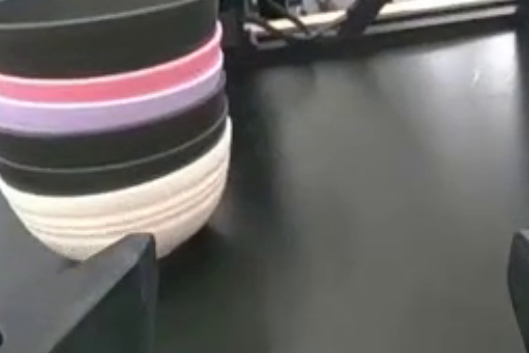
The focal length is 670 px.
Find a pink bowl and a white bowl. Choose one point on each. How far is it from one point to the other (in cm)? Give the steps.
Pink bowl: at (135, 84), depth ≈ 34.5 cm
White bowl: at (162, 208), depth ≈ 37.3 cm
Offset across the image ≈ 6.7 cm
Depth offset = 37.3 − 34.5 = 2.8 cm
Straight-line distance = √(offset across the image² + depth offset²) = √(6.7² + 2.8²) = 7.3 cm
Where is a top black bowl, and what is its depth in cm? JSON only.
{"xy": [90, 30], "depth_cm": 33.0}
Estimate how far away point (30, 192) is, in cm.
36.6
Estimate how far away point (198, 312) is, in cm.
38.1
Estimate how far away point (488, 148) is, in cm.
51.3
